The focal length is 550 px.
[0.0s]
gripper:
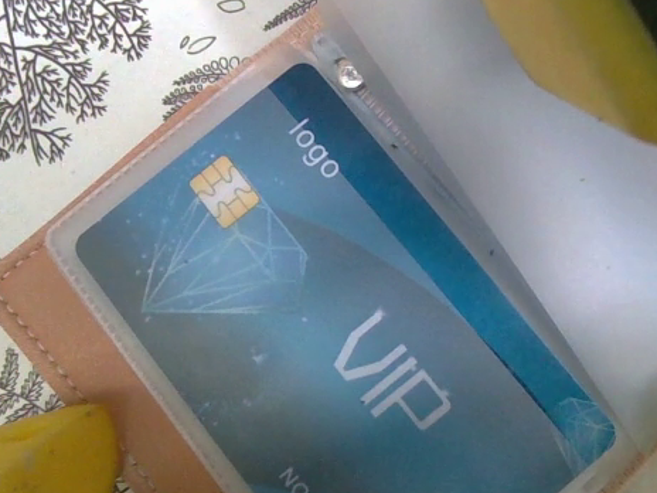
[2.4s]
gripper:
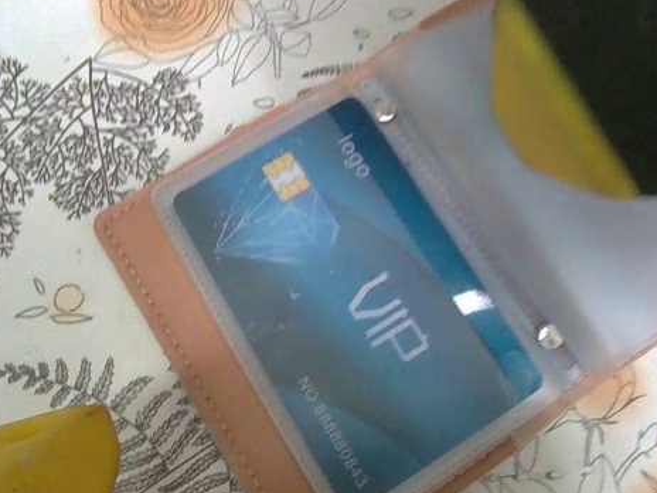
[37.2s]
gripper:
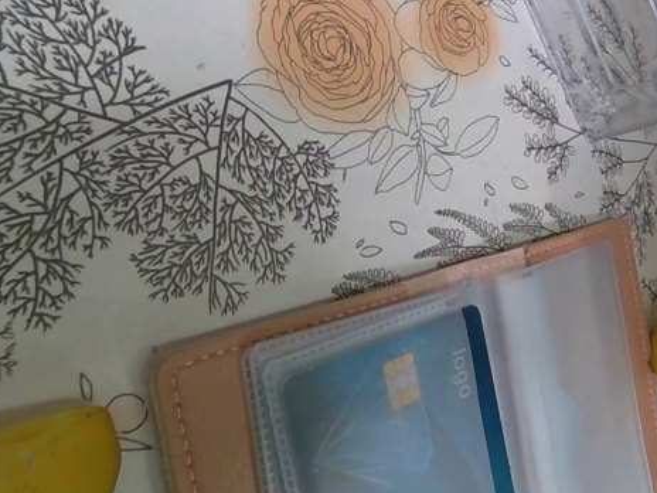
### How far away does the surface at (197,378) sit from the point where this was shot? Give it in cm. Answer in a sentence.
The depth of the surface at (197,378) is 10.9 centimetres.

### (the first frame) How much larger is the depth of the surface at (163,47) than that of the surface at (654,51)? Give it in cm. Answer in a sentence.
The difference in camera distance, the surface at (163,47) minus the surface at (654,51), is 7.8 centimetres.

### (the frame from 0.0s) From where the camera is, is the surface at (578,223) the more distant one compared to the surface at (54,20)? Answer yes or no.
no

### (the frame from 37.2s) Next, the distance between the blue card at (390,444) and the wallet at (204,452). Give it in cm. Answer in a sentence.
A straight line from the blue card at (390,444) to the wallet at (204,452) would be 4.2 centimetres long.

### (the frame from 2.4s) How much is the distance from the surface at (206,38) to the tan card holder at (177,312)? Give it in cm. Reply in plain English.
Straight-line distance, the surface at (206,38) to the tan card holder at (177,312): 7.9 centimetres.

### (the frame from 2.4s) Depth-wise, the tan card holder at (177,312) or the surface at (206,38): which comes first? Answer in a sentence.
Between the tan card holder at (177,312) and the surface at (206,38), the one closer to the camera is the tan card holder at (177,312).

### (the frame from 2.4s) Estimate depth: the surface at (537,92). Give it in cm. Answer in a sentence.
The surface at (537,92) has a depth from the camera of 7.9 centimetres.

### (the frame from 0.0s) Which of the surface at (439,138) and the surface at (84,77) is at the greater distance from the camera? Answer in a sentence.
Seen from the camera, of the surface at (439,138) and the surface at (84,77) the further one is the surface at (84,77).

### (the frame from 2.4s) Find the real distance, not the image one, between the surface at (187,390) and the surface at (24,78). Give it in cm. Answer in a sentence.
Taking depth into account, the surface at (187,390) and the surface at (24,78) are 10.0 centimetres apart.

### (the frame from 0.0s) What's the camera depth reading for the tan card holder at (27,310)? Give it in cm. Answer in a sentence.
Along the camera's viewing axis, the tan card holder at (27,310) is 10.6 centimetres out.

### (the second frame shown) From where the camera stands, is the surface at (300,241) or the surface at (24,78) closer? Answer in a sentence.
Between the surface at (300,241) and the surface at (24,78), the one more in the foreground is the surface at (300,241).

